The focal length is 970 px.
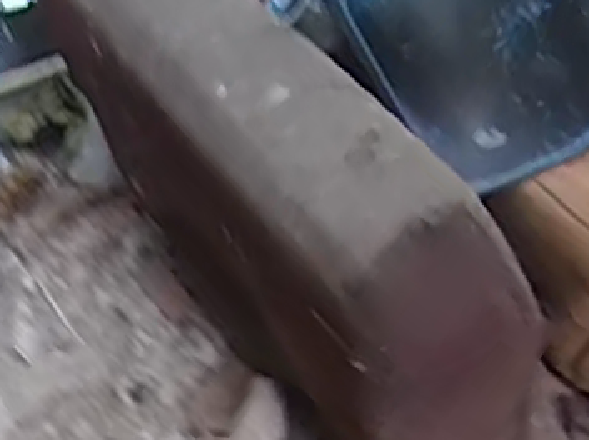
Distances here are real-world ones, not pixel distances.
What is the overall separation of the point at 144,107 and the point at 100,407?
1.903 feet

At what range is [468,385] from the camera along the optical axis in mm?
1177

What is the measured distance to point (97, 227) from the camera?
1827 millimetres

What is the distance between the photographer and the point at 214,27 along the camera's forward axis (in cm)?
116.7

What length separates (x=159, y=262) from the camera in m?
1.719

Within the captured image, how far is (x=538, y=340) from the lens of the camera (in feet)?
4.019

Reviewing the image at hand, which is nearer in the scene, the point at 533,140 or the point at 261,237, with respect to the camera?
the point at 261,237

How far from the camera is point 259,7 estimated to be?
120.2 cm

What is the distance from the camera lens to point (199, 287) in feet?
5.525

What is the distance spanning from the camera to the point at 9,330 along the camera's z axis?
166.2 cm

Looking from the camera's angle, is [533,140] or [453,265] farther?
[533,140]

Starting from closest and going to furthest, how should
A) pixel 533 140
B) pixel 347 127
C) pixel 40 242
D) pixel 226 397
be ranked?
pixel 347 127
pixel 533 140
pixel 226 397
pixel 40 242

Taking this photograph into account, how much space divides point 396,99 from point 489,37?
5.48 inches

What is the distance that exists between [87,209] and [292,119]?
925 mm

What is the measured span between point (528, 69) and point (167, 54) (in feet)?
1.444

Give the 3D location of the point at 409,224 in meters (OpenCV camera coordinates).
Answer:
(0.110, 0.004, 0.922)

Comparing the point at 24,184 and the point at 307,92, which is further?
the point at 24,184

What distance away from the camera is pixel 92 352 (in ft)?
5.389

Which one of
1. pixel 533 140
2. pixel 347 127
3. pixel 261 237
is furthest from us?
pixel 533 140

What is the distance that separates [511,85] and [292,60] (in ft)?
0.904

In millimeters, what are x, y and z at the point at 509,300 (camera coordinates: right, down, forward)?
(253, 95, 1124)

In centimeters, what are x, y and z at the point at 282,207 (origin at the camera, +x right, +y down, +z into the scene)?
(-1.2, -1.3, 100.4)

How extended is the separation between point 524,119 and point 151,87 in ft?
1.525
